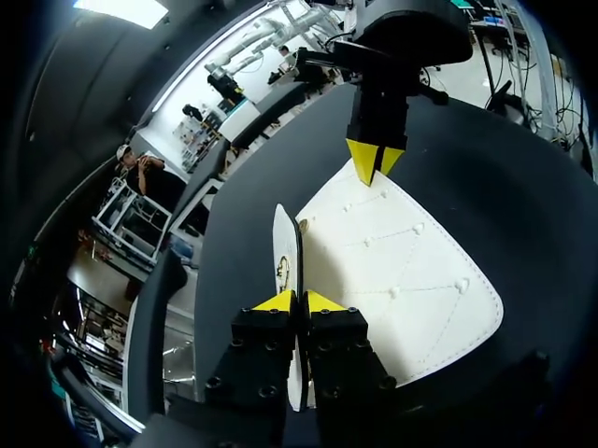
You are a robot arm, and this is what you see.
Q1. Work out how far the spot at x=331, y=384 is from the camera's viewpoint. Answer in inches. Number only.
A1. 1.9

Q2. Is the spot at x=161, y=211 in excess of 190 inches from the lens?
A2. No

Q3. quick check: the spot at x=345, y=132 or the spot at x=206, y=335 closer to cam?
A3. spot at x=206, y=335

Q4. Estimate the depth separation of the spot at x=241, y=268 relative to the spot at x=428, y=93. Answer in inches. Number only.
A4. 8.8

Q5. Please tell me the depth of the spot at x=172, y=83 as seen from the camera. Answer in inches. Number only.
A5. 141.3

